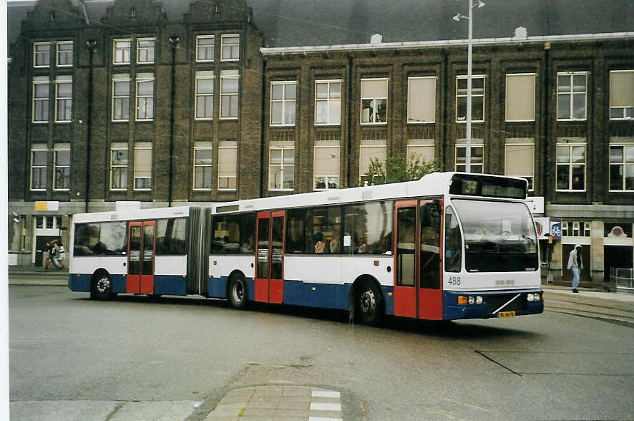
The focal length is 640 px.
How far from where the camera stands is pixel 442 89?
28.8m

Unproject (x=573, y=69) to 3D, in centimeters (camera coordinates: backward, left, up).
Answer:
(-2067, -830, 457)

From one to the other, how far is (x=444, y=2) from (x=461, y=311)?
372 inches

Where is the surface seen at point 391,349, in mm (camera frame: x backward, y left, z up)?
(-9297, -1078, -2026)

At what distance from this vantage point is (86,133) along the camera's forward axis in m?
12.5

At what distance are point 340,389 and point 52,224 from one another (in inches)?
349

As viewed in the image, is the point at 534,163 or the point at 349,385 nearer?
the point at 349,385

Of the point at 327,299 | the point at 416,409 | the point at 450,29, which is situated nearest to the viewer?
the point at 416,409

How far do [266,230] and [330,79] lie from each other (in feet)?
55.7

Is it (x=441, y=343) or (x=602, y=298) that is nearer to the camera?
(x=441, y=343)

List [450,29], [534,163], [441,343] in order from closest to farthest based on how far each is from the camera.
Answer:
[441,343], [450,29], [534,163]

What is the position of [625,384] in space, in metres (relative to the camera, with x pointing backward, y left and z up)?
(-6.99, -3.38, -1.91)

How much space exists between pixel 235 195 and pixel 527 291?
405 inches

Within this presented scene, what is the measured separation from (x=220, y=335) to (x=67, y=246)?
9.50 metres

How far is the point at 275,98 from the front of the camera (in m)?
29.2

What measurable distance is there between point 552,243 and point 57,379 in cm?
2066

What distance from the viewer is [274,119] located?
30.1 metres

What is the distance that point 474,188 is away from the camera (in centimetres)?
1088

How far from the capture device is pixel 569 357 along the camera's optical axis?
341 inches

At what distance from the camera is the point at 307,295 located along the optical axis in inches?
542

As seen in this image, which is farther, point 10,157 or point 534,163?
point 534,163

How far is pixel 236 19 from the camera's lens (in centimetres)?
2000

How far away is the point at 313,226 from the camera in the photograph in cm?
1382
